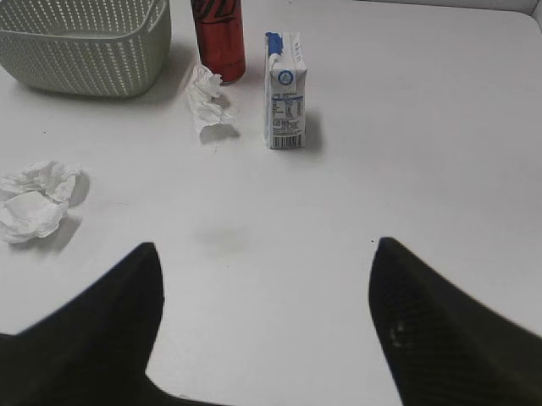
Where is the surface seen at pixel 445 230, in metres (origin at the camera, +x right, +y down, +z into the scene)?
(0.162, 0.040, 0.394)

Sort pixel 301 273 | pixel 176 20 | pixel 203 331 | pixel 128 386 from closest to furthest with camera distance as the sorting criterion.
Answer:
pixel 128 386 < pixel 203 331 < pixel 301 273 < pixel 176 20

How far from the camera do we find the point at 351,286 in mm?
360

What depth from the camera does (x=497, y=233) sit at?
392 millimetres

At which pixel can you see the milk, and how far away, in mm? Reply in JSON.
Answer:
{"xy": [284, 92], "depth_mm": 396}

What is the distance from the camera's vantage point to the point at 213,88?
0.481 metres

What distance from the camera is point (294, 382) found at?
0.313 meters

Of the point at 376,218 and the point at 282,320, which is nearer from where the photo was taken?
the point at 282,320

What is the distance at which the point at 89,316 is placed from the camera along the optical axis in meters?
0.081

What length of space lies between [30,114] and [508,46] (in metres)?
0.620

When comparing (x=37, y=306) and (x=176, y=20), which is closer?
(x=37, y=306)

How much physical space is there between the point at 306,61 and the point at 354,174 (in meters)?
0.199

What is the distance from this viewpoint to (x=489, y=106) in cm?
49.8

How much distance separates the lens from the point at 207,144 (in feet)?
1.528

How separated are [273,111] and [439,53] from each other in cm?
28.7

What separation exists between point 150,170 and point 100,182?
0.168 feet

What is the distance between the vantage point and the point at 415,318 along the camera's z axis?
0.301ft

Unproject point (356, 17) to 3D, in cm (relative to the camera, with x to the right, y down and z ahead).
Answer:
(12.3, -25.1, 61.6)
